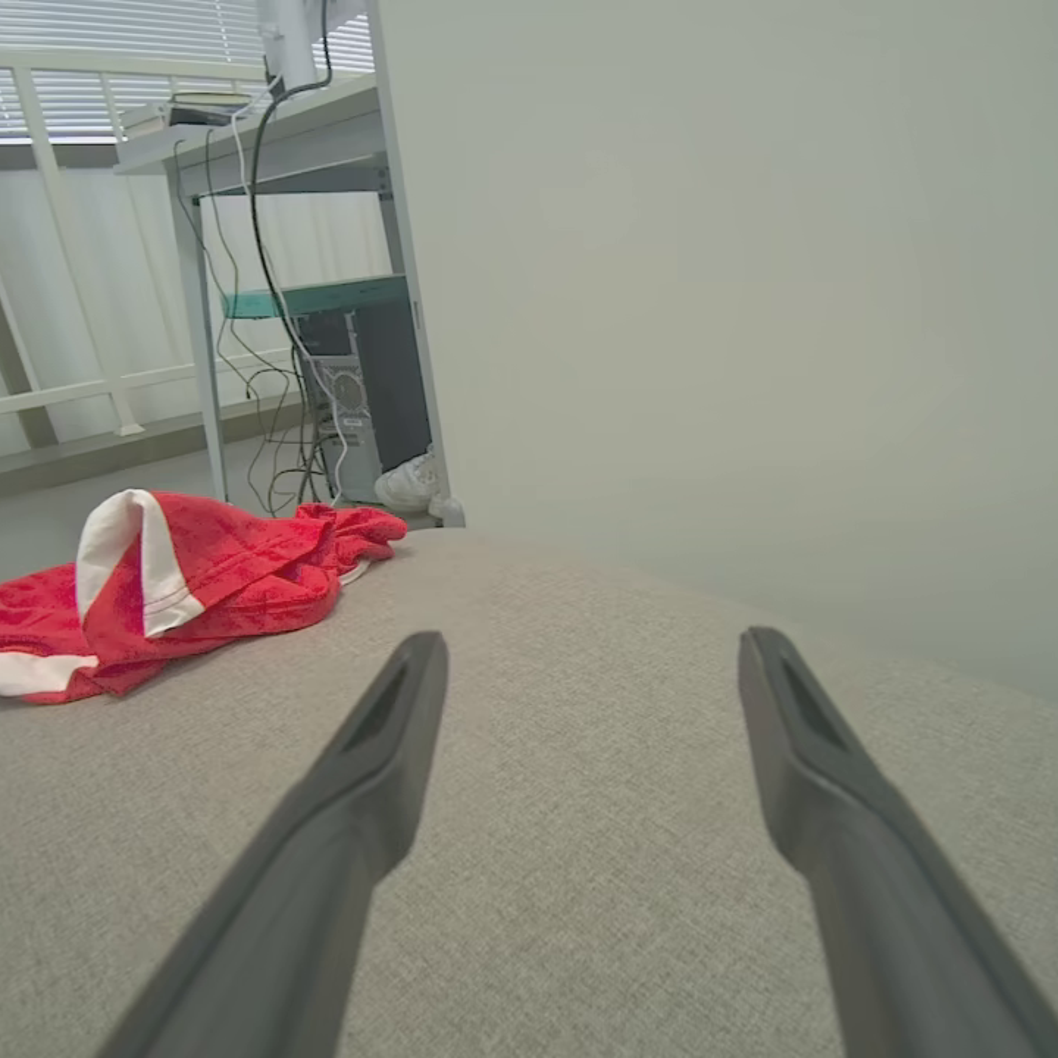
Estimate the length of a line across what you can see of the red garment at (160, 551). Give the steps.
Physical span ≈ 8.8 cm
Opposite edges: (138, 491), (197, 652)
Apparent span = √((197 - 138)² + (652 - 491)²) = 171 px
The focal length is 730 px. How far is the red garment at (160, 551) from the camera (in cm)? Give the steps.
Depth = focal length · physical span / apparent span = 730 · 8.8 / 171 = 37.6 cm
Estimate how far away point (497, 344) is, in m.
0.845
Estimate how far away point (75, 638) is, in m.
0.392
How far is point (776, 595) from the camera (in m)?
0.694
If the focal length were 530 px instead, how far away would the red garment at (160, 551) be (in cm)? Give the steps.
Depth = focal length · physical span / apparent span = 530 · 8.8 / 171 = 27.3 cm
